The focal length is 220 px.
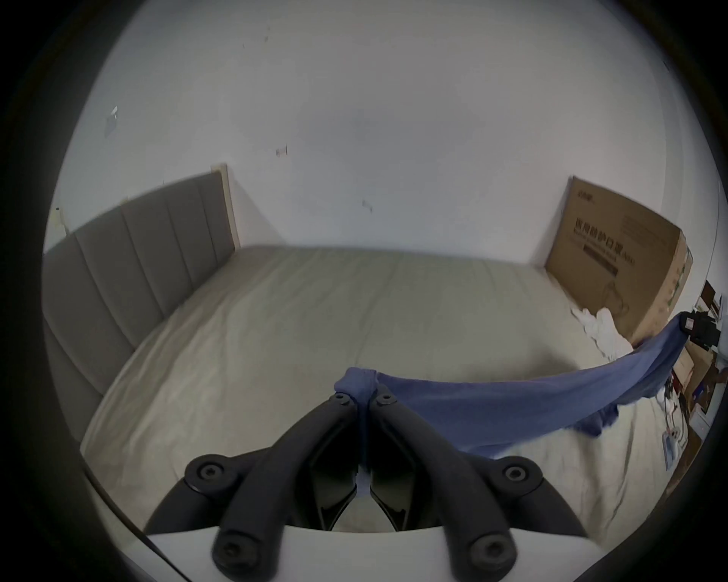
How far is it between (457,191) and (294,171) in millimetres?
618

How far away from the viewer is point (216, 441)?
23.1 centimetres

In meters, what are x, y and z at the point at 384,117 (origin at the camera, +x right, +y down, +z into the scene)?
(0.068, -0.597, 0.577)

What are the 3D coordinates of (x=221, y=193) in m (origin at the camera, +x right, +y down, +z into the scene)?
(-0.568, -0.394, 0.675)

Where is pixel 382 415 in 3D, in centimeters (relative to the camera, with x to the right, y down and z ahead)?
(0.7, 5.0, 7.7)

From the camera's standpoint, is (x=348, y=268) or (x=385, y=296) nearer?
(x=385, y=296)

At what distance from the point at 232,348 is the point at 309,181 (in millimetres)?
634

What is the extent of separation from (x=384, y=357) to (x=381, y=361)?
0.039 feet

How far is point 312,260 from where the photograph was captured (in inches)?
28.94

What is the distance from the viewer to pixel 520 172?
24.45 inches

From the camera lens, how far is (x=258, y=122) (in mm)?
581

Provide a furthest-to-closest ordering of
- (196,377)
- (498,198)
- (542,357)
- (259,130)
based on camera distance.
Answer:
(498,198)
(259,130)
(542,357)
(196,377)

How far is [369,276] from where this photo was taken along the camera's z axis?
0.656 meters

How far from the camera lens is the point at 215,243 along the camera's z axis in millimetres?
682

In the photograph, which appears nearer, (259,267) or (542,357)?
(542,357)

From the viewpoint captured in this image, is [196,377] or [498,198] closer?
[196,377]

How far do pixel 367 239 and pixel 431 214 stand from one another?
27.0cm

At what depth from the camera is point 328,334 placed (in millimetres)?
450

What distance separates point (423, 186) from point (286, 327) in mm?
660

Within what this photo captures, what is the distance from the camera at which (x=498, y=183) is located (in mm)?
663

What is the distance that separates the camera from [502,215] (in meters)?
0.733

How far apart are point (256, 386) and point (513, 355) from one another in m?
0.540

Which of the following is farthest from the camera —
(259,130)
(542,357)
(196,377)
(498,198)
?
(498,198)
